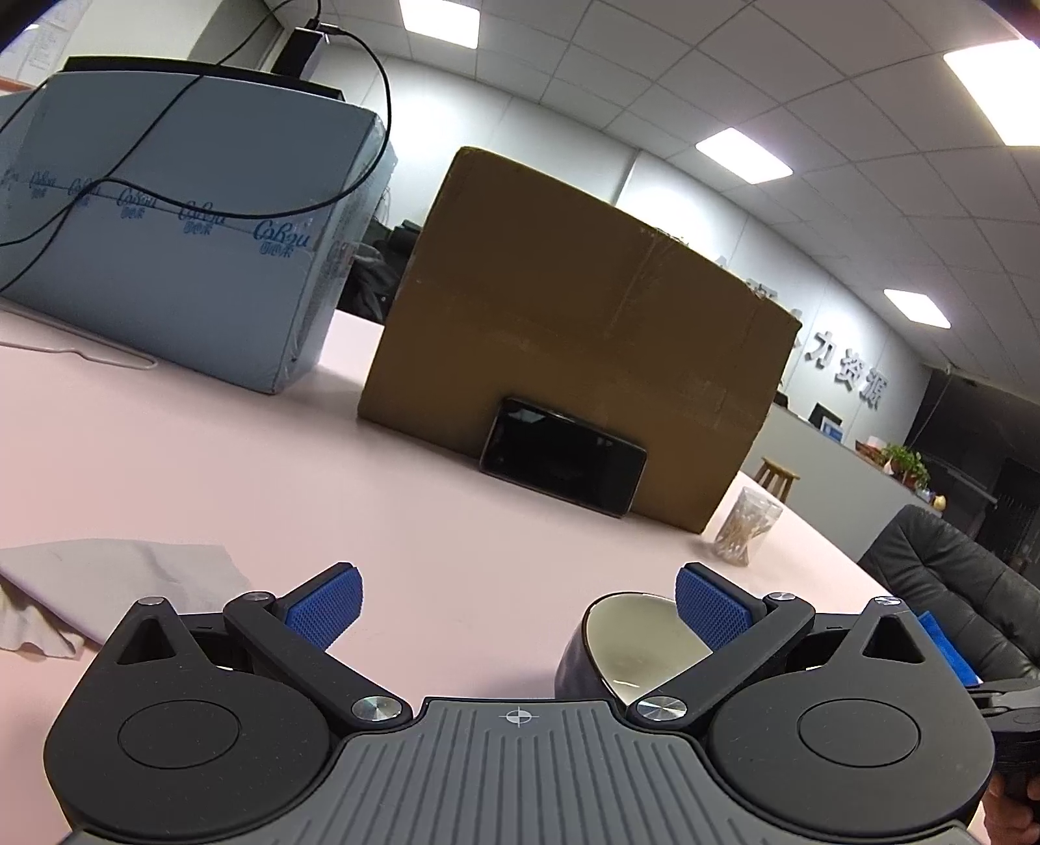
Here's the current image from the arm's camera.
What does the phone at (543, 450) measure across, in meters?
0.080 m.
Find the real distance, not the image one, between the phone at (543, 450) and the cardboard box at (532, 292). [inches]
6.1 in.
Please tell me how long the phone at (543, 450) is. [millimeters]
166 mm.
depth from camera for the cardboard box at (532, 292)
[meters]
0.448 m.
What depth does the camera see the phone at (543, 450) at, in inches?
19.0 in.
